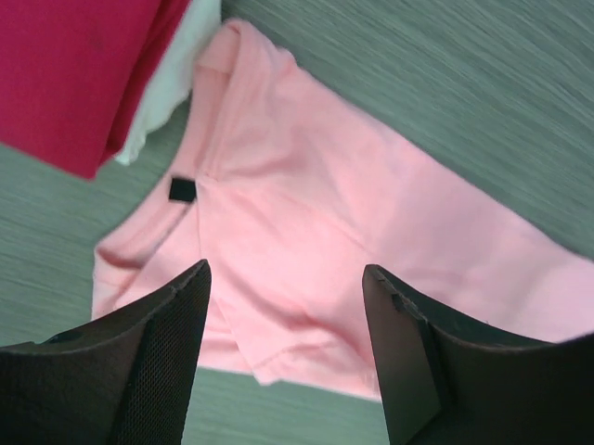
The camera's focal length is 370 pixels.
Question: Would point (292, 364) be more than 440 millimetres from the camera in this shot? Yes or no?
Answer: no

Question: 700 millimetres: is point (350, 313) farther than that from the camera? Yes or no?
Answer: no

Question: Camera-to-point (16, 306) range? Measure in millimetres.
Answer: about 250 millimetres

